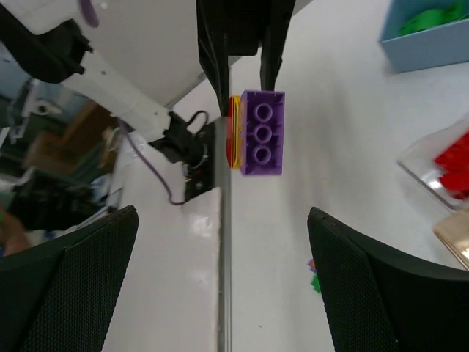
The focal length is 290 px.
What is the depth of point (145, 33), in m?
0.779
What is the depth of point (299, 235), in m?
0.445
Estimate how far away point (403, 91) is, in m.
0.412
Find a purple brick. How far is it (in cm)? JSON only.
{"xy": [262, 108], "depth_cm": 22.0}
